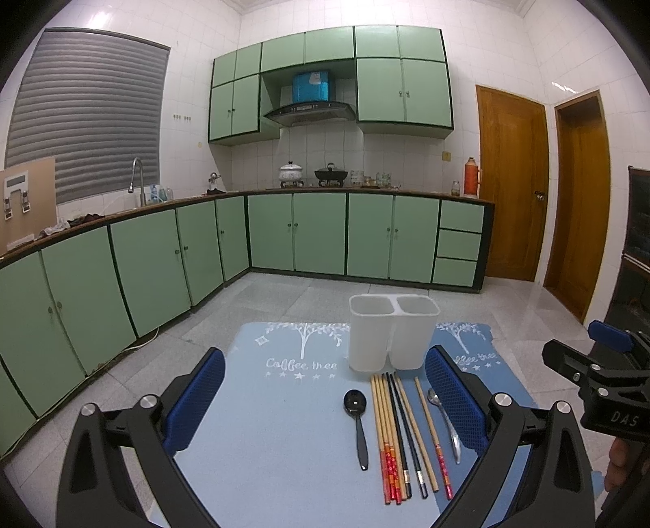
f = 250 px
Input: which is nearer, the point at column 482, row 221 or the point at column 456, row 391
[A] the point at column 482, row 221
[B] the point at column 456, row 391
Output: B
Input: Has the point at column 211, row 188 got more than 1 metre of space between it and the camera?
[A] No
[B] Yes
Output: B
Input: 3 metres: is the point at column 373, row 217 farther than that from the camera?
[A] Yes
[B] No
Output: B
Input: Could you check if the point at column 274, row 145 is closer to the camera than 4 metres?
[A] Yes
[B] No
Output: A
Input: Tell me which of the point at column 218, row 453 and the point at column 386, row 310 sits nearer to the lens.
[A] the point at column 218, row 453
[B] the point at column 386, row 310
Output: A
